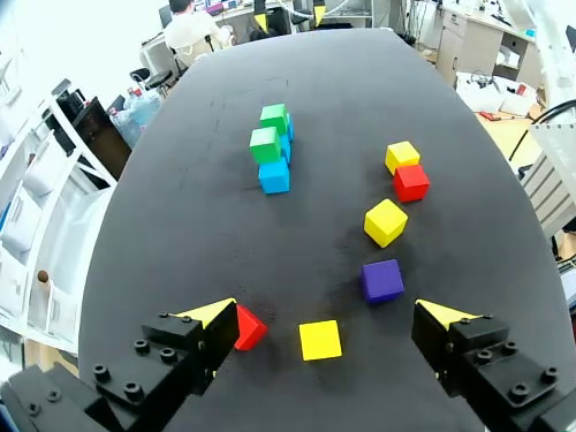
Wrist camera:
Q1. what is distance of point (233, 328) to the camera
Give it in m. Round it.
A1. The depth is 0.11 meters.

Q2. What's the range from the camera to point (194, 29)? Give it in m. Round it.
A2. 1.43 meters from the camera.

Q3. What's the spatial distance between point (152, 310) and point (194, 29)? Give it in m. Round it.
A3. approx 2.10 meters

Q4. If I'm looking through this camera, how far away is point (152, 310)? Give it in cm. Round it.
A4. I'd estimate 24 centimeters.

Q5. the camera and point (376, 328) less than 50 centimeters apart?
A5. Yes

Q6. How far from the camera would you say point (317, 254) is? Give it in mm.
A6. That's 242 millimeters.

